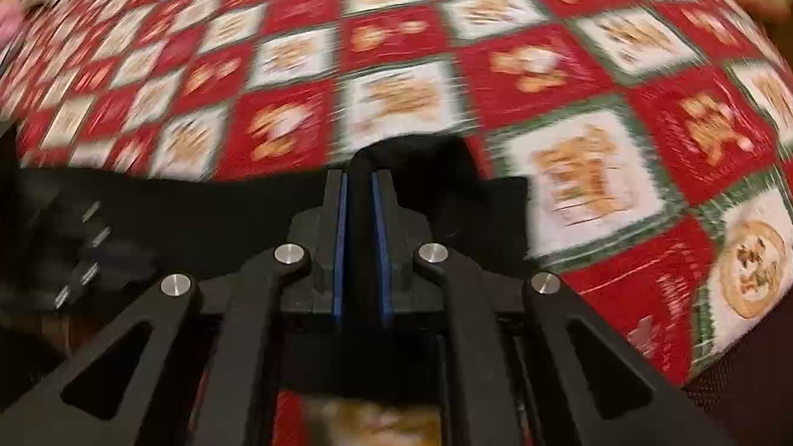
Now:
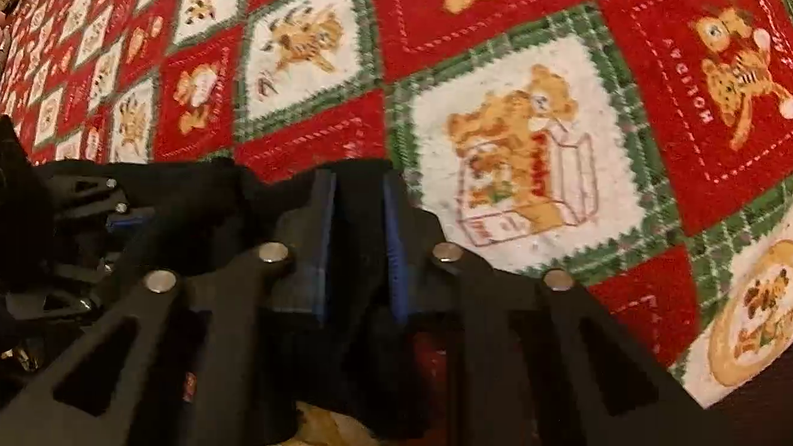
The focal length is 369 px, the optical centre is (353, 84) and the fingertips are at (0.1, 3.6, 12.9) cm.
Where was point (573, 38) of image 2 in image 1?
[607, 110]
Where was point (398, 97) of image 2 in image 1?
[492, 141]
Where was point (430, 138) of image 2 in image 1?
[522, 164]
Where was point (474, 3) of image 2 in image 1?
[541, 88]
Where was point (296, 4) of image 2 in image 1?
[389, 73]
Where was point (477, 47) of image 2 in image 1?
[546, 113]
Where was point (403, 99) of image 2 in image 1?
[496, 142]
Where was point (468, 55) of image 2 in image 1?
[540, 118]
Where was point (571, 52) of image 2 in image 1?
[607, 118]
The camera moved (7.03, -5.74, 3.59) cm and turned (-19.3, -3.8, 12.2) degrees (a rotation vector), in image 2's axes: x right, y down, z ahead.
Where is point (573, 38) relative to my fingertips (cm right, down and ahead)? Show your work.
In image 1: (607, 110)
Lens distortion: significant, but it mostly cancels in the depth
With the camera's turn undone = (607, 110) rotated by (19.3, 3.8, -12.2) degrees = (648, -83)
Parallax in y = -83 − 38 = -121 px
Pixels from centre = -83 − 84 = -167 px
Depth = (focal length × move down − pixels from centre × move ahead) / parallax = (369 × (-5.74) − (-167) × 3.59) / (-121) = (-2118.06 − (-599.53)) / (-121) = -1518.53 / (-121) = 12.5 cm
Right of the camera ≈ 8.5 cm
Down from the camera ≈ -1.8 cm
Offset = (right, down, depth) − fingertips = (8.5, -1.8, 12.5) − (0.1, 3.6, 12.9) = (8.4, -5.4, -0.4) cm
Between the fingers? no
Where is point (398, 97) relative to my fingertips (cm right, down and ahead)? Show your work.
In image 1: (492, 141)
Lens distortion: too large to triangulate
Depth ≈ 15.2 cm
Right of the camera = (x − centre x) × depth / focal length = (398 − 353) × 15.2 / 369 = 1.9 cm
Down from the camera = (y − centre y) × depth / focal length = (97 − 84) × 15.2 / 369 = 0.5 cm
Offset = (right, down, depth) − fingertips = (1.9, 0.5, 15.2) − (0.1, 3.6, 12.9) = (1.8, -3.1, 2.3) cm
Between the fingers? no
